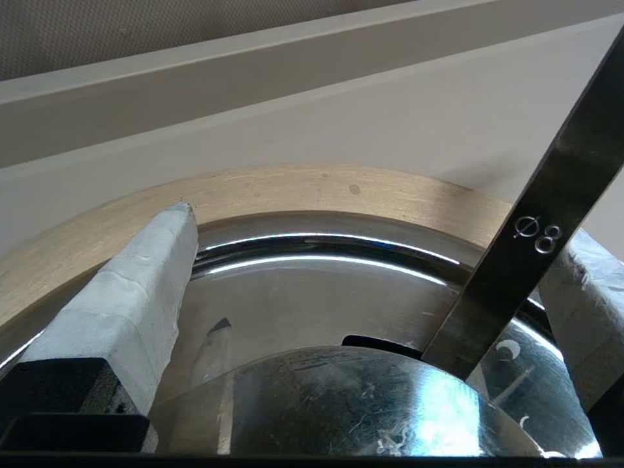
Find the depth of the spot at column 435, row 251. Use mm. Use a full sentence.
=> Along the camera's viewing axis, the spot at column 435, row 251 is 129 mm out.
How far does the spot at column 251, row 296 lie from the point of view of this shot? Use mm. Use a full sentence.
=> The estimated depth of the spot at column 251, row 296 from the camera is 127 mm.
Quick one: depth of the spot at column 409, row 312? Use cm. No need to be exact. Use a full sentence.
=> The z-distance from the camera to the spot at column 409, row 312 is 12 cm.
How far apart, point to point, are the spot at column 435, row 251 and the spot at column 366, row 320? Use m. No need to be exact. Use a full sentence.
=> The distance from the spot at column 435, row 251 to the spot at column 366, row 320 is 0.03 m.
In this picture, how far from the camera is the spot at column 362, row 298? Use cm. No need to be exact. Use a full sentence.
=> The distance between the lens and the spot at column 362, row 298 is 13 cm.
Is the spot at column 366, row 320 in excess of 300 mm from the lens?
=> no
